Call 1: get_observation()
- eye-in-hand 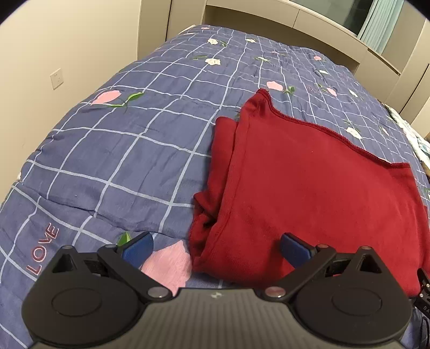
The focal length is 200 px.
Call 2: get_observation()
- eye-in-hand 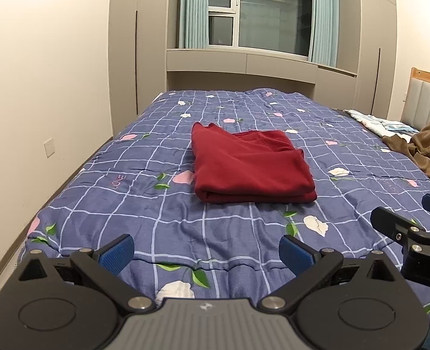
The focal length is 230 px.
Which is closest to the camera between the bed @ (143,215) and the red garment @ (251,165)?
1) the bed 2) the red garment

1)

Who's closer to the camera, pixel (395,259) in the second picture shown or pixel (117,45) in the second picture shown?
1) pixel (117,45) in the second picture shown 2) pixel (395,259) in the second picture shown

2)

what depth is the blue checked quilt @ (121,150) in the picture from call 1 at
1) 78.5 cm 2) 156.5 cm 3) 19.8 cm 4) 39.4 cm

3)

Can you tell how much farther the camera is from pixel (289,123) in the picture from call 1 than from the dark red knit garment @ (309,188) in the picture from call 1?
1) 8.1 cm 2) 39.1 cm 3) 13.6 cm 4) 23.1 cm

1)

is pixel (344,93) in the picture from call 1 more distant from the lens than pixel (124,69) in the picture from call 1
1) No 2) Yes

2)

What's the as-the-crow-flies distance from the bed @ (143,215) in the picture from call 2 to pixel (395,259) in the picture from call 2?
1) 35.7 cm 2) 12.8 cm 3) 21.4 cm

1)

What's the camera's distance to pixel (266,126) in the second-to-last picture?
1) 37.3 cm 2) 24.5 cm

2)

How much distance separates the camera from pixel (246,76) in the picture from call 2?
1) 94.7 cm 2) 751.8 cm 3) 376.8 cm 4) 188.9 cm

4)

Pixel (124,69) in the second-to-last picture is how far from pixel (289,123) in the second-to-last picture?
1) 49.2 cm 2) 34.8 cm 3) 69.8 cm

2)

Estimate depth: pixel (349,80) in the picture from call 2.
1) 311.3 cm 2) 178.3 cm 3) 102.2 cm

2)

